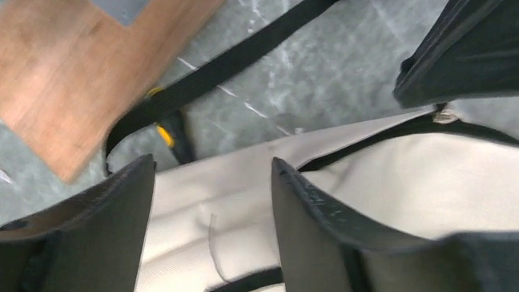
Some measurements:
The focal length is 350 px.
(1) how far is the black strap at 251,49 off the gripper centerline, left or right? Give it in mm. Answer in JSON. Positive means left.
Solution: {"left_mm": -31}
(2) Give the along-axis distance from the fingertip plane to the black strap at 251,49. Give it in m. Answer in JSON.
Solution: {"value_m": 0.22}
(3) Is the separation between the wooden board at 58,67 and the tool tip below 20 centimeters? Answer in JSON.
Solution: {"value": false}
